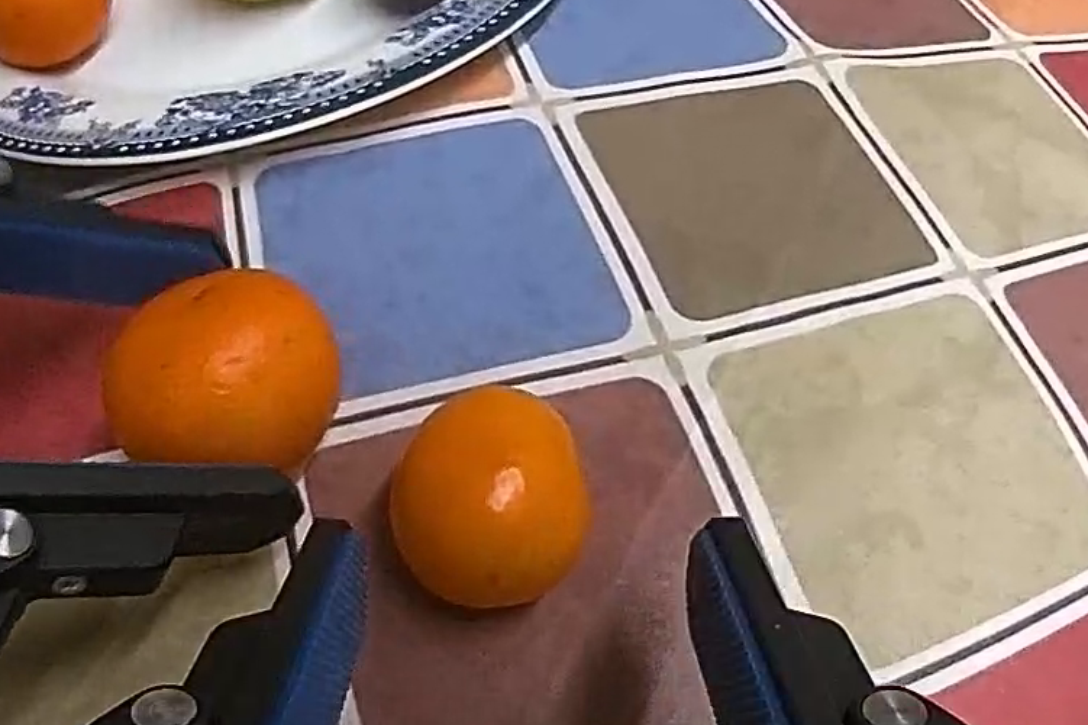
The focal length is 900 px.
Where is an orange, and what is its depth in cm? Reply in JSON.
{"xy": [493, 509], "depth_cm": 12.4}
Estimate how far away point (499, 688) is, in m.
0.13
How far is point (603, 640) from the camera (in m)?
0.14
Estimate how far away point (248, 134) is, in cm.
18.5
